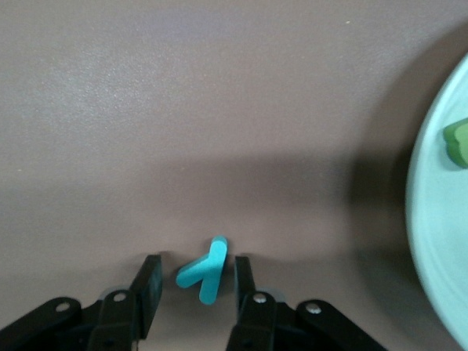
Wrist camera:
**Question:** What's the planar correction from the current tool axis to the blue plate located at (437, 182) in meters?
**Answer:** right: 0.117, then up: 0.052

